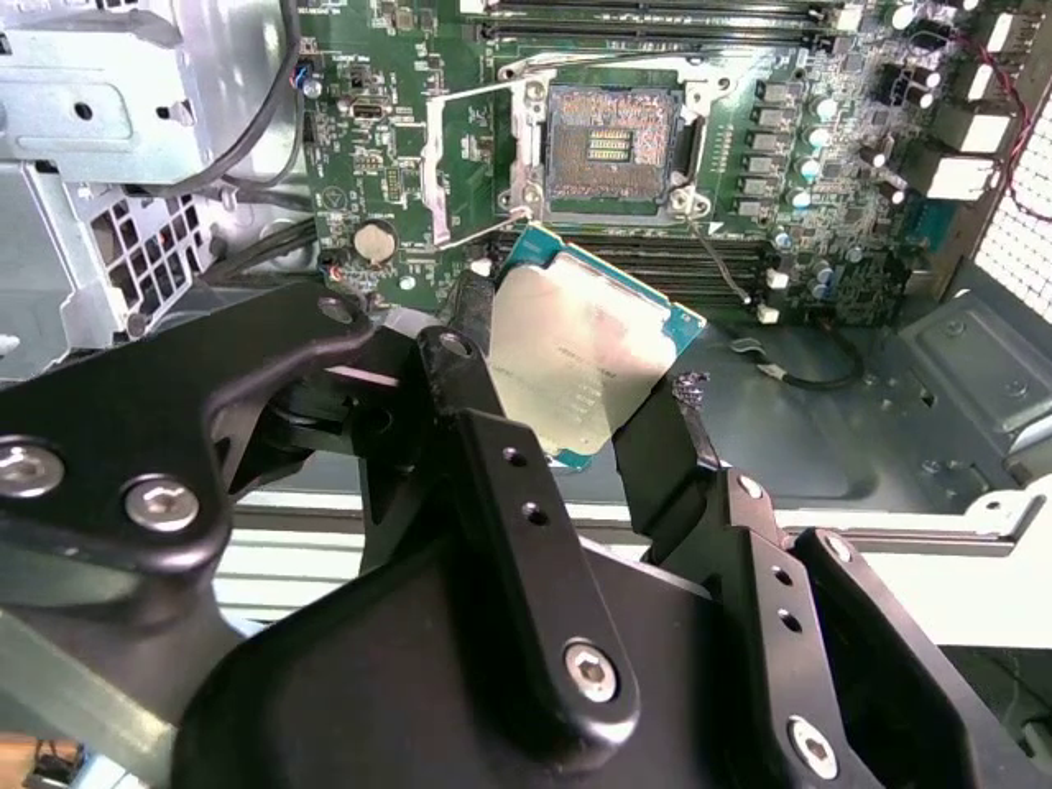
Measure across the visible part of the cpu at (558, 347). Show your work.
Real span ≈ 4.0 cm
Opposite edges: (491, 307), (644, 399)
Span in pixels = sqrt((644 - 491)^2 + (399 - 307)^2) = 179 px
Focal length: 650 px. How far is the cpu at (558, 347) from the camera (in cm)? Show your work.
Depth = focal length * real span / span in pixels = 650 * 4.0 / 179 = 14.5 cm
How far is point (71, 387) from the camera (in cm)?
7.0
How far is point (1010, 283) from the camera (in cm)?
26.5
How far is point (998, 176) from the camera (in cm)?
27.1
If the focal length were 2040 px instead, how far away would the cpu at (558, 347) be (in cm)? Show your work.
Depth = focal length * real span / span in pixels = 2040 * 4.0 / 179 = 45.6 cm
